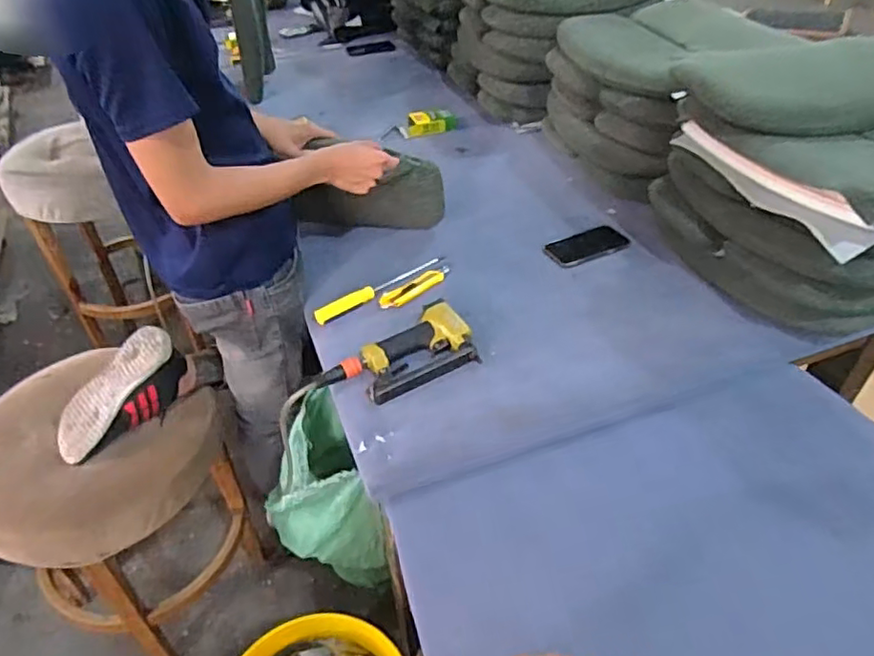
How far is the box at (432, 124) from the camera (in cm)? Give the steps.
Opposite edges: (399, 129), (456, 120)
Physical size across the view ~ 15.4 cm
Apparent size = sqrt((456 - 399)**2 + (129 - 120)**2) = 58 px
Focal length ~ 610 px
Distance from the camera = focal length * physical size / apparent size = 610 * 15.4 / 58 = 162.0 cm
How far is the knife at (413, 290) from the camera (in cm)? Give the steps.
Opposite edges: (380, 306), (449, 269)
Physical size across the view ~ 14.4 cm
Apparent size = sqrt((449 - 380)**2 + (306 - 269)**2) = 78 px
Distance from the camera = focal length * physical size / apparent size = 610 * 14.4 / 78 = 112.6 cm
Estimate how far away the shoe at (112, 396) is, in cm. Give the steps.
Opposite edges: (173, 343), (62, 460)
Physical size across the view ~ 29.8 cm
Apparent size = sqrt((173 - 62)**2 + (460 - 343)**2) = 161 px
Distance from the camera = focal length * physical size / apparent size = 610 * 29.8 / 161 = 112.9 cm
